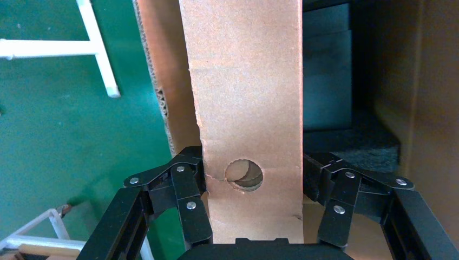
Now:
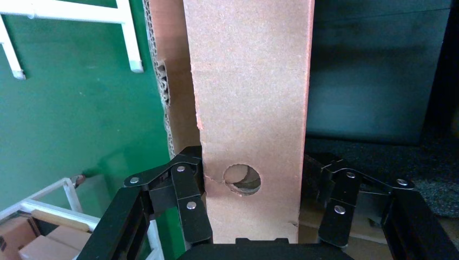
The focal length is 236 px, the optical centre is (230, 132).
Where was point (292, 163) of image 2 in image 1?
moved
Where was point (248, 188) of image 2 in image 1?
moved
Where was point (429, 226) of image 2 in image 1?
on the gripper
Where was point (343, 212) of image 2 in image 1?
on the gripper
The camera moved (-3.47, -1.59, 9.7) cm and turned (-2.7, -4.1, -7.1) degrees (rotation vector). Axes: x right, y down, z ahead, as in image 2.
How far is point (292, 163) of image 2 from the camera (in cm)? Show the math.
Match in image 1: it moved, so can't triangulate
Depth by eye ≈ 12.1 cm
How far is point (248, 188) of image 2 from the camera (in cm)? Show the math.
Match in image 1: it moved, so can't triangulate
Depth by eye ≈ 13.6 cm
